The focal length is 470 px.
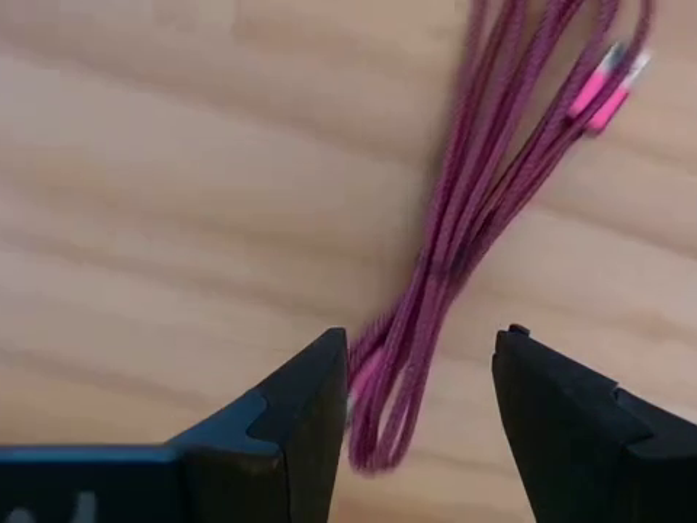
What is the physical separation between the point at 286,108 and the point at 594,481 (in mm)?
119

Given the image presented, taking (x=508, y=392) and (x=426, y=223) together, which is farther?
(x=426, y=223)

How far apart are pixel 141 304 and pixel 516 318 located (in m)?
0.118

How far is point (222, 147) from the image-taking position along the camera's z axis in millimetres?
141

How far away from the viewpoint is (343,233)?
14.5cm

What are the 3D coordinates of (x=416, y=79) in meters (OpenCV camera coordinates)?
(0.020, -0.053, 0.137)

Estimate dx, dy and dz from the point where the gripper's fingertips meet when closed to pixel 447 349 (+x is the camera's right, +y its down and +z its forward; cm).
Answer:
(1.4, 0.9, 4.3)

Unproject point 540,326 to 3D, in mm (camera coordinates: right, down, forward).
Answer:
(63, 21, 150)

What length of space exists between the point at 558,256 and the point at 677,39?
74 mm

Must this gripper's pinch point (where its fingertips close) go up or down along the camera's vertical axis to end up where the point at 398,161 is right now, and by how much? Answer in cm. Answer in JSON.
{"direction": "up", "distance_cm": 4.9}

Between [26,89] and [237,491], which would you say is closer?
[237,491]

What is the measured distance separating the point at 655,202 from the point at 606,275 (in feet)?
0.090

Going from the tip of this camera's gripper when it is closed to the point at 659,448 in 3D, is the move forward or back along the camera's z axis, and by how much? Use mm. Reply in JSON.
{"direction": "back", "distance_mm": 53}

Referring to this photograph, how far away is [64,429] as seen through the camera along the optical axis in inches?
6.09

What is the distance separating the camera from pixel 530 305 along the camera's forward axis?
149 mm

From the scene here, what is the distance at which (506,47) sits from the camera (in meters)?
0.131

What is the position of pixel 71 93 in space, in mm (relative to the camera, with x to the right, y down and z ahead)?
(-78, -47, 138)

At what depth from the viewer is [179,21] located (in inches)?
5.30

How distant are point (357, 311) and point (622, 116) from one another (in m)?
0.101

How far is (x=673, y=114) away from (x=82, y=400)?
0.205 m

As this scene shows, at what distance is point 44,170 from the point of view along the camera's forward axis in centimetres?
14.2

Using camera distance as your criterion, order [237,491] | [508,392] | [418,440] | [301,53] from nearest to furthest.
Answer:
[237,491], [508,392], [301,53], [418,440]

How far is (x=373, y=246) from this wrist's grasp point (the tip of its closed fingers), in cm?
4.5

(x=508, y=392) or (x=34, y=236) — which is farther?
(x=34, y=236)

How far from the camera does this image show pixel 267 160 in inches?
5.56

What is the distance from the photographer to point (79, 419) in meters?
0.154

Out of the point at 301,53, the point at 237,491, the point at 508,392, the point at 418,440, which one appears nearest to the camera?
the point at 237,491
